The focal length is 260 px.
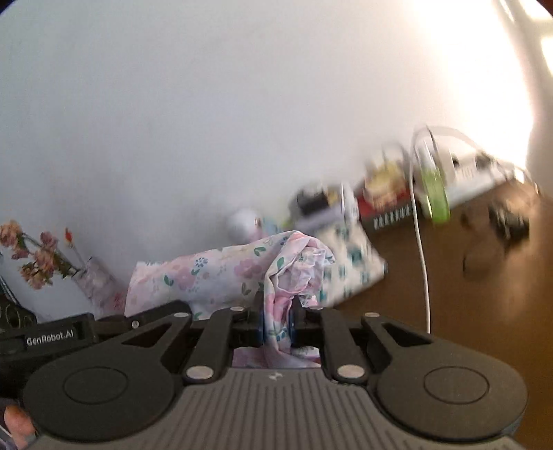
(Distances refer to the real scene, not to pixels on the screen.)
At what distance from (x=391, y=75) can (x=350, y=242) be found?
32.1cm

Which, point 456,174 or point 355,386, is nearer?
point 355,386

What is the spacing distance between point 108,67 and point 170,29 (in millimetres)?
193

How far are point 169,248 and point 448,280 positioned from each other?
649mm

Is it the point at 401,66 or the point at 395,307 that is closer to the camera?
the point at 395,307

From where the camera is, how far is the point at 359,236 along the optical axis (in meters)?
0.361

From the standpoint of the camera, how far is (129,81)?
44.6 centimetres

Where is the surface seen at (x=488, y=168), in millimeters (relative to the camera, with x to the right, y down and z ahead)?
(367, -114, 329)

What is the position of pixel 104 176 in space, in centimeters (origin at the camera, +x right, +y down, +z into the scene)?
(-47.7, -16.0, 58.3)

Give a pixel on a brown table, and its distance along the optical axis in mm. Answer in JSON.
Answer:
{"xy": [484, 311], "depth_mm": 201}

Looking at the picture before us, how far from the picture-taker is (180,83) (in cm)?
44.5

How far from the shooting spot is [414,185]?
417 mm

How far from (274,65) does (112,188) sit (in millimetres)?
520

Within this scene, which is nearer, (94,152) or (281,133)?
(281,133)

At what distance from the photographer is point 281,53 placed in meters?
0.393

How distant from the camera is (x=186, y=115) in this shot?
480mm

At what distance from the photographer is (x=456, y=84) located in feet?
1.132

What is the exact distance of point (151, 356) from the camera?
0.062 meters

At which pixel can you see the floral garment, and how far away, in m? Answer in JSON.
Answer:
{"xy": [214, 273], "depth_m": 0.163}
